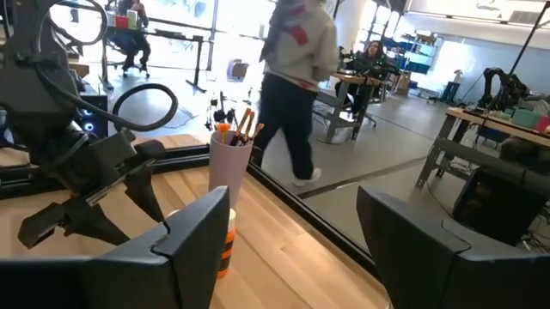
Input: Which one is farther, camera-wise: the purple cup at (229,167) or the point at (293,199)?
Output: The point at (293,199).
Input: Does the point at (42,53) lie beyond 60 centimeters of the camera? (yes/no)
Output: No.
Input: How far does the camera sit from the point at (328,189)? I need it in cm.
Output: 239.9 centimeters.
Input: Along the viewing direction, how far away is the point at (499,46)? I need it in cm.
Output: 421.4 centimeters.
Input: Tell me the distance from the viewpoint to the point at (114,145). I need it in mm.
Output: 310 millimeters.
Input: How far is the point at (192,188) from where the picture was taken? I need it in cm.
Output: 55.8 centimeters.
